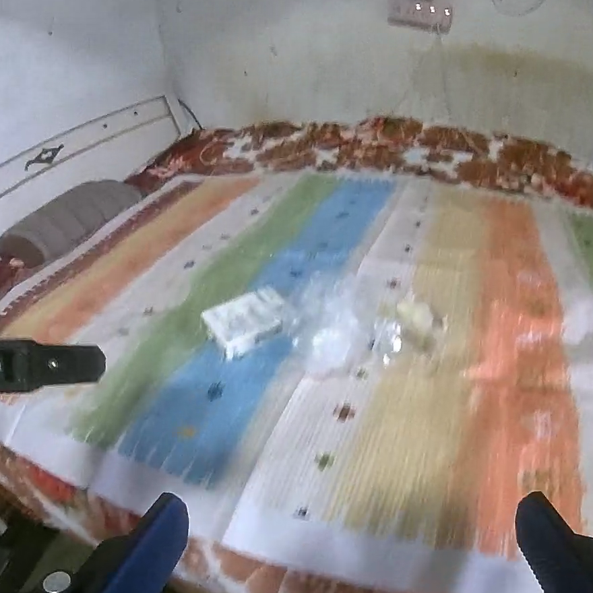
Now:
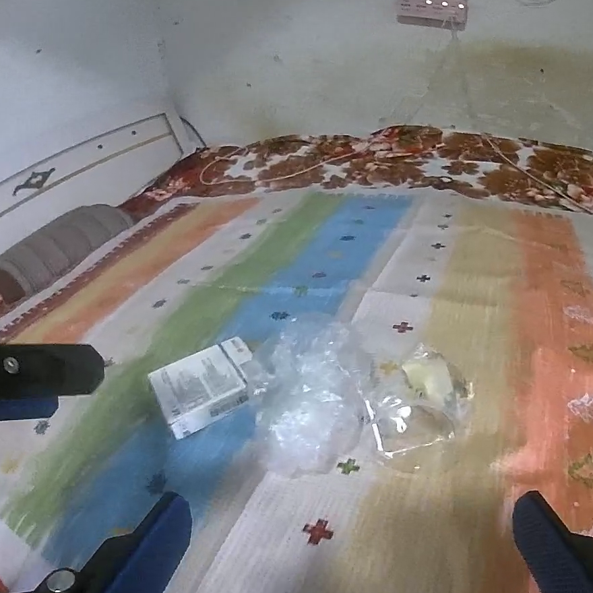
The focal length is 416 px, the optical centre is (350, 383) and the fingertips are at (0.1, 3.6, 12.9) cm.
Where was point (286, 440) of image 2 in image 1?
[319, 354]
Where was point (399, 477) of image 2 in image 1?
[397, 378]
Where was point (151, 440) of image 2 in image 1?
[205, 362]
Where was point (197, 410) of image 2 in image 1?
[245, 338]
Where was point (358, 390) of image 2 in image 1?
[367, 321]
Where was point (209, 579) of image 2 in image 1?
[268, 450]
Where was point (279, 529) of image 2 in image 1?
[315, 413]
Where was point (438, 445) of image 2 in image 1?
[423, 359]
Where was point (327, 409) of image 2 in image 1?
[349, 331]
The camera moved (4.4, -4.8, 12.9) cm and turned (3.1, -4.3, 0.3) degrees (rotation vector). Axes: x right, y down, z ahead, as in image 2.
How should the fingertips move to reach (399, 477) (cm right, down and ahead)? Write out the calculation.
Same point in image 1: (397, 378)
Lens distortion: small
With the camera's turn undone = (397, 378) rotated by (-3.1, 4.3, -0.3) degrees = (429, 400)
Parallax in y = 400 - 477 = -77 px
Pixels from centre = 400 - 383 = 17 px
Depth = (focal length * move down - pixels from centre * move ahead) / parallax = (416 * (-4.8) - 17 * 12.9) / (-77) = (-1996.8 - 219.3) / (-77) = -2216.1 / (-77) = 28.8 cm
Right of the camera = (x - centre x) * depth / focal length = (399 - 350) * 28.8 / 416 = 3.4 cm
Down from the camera = (y - centre y) * depth / focal length = (477 - 383) * 28.8 / 416 = 6.5 cm
Offset = (right, down, depth) - fingertips = (3.4, 6.5, 28.8) - (0.1, 3.6, 12.9) = (3.3, 2.9, 15.9) cm
Between the fingers? no
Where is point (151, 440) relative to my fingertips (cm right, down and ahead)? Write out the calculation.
Same point in image 1: (205, 362)
Lens distortion: too large to triangulate
Estimated depth: about 33.3 cm
Right of the camera: about -17.5 cm
Down from the camera: about 5.0 cm
Offset = (right, down, depth) - fingertips = (-17.5, 5.0, 33.3) - (0.1, 3.6, 12.9) = (-17.6, 1.4, 20.4) cm
Between the fingers? no
